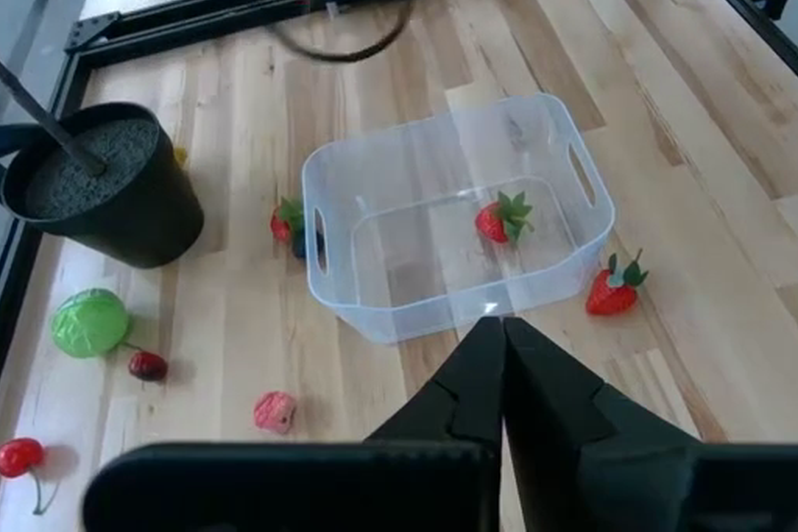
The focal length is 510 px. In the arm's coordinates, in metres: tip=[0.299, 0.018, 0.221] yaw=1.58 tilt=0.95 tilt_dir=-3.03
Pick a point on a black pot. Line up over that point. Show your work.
Black pot: at (142, 226)
Spot straight below the gripper: (539, 503)
Gap right in the image ≈ -0.284 m
Gap up in the image ≈ 0.190 m
Image right, in the arm's axes = (cos(yaw), sin(yaw)) = (cos(1.58), sin(1.58)) = (-0.009, 1.000)
Image up, in the arm's axes = (-sin(yaw), cos(yaw)) = (-1.000, -0.009)
Move = gap right · image right + gap up · image up = -0.284 · (-0.009, 1.000) + 0.190 · (-1.000, -0.009) = (-0.187, -0.286) m
Target = tip + move = (0.299, 0.018) + (-0.187, -0.286) = (0.112, -0.268) m
Distance to move = √((-0.187)² + (-0.286)²) = 0.342 m
Lined up before moving (within 0.02 m)? 0.342 ≥ 0.02, so no
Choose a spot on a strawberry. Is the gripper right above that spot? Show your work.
Strawberry: at (613, 287)
Spot straight below the gripper: (539, 503)
Gap right in the image ≈ 0.062 m
Gap up in the image ≈ 0.131 m
Image right, in the arm's axes = (cos(yaw), sin(yaw)) = (cos(1.58), sin(1.58)) = (-0.009, 1.000)
Image up, in the arm's axes = (-sin(yaw), cos(yaw)) = (-1.000, -0.009)
Move = gap right · image right + gap up · image up = 0.062 · (-0.009, 1.000) + 0.131 · (-1.000, -0.009) = (-0.132, 0.061) m
Target = tip + move = (0.299, 0.018) + (-0.132, 0.061) = (0.167, 0.079) m
Distance to move = √((-0.132)² + 0.061²) = 0.145 m
Lined up (within 0.02 m)? 0.145 ≥ 0.02, so no
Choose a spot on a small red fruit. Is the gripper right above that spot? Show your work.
Small red fruit: at (150, 367)
Spot straight below the gripper: (539, 503)
Gap right in the image ≈ -0.271 m
Gap up in the image ≈ 0.092 m
Image right, in the arm's axes = (cos(yaw), sin(yaw)) = (cos(1.58), sin(1.58)) = (-0.009, 1.000)
Image up, in the arm's axes = (-sin(yaw), cos(yaw)) = (-1.000, -0.009)
Move = gap right · image right + gap up · image up = -0.271 · (-0.009, 1.000) + 0.092 · (-1.000, -0.009) = (-0.090, -0.272) m
Target = tip + move = (0.299, 0.018) + (-0.090, -0.272) = (0.209, -0.254) m
Distance to move = √((-0.090)² + (-0.272)²) = 0.287 m
Lined up (within 0.02 m)? 0.287 ≥ 0.02, so no
